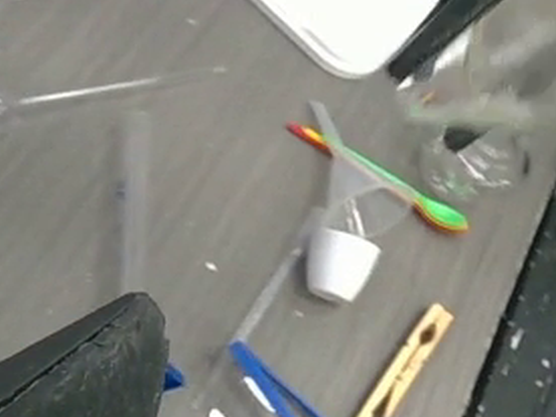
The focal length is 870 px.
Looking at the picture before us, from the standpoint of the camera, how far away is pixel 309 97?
0.620 m

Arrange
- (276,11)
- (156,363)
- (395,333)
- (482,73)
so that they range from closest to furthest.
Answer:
(156,363) < (482,73) < (395,333) < (276,11)

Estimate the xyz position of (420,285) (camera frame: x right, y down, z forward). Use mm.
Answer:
(99, 53, 593)

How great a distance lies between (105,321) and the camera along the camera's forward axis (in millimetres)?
132

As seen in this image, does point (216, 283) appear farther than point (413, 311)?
No

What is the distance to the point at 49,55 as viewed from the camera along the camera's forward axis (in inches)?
22.22

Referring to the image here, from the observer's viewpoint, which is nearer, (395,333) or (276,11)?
(395,333)

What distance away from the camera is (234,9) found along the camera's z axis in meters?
0.625

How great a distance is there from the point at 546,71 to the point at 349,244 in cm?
32.9

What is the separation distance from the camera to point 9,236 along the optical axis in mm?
515

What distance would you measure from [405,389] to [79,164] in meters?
0.245

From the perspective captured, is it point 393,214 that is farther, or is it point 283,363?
point 393,214

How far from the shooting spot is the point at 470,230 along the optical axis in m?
0.625

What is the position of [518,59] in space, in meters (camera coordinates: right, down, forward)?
(0.063, -0.039, 0.220)

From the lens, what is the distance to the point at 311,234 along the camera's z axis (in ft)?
1.896

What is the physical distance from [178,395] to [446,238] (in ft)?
0.725

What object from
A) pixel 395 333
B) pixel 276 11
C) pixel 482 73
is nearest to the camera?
pixel 482 73

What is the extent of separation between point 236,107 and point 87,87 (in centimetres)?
9.5

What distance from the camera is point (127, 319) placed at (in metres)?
0.136

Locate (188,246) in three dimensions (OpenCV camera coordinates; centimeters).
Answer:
(-5.2, 2.3, 54.6)

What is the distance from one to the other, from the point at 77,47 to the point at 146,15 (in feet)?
0.175

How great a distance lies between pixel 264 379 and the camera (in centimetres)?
51.1
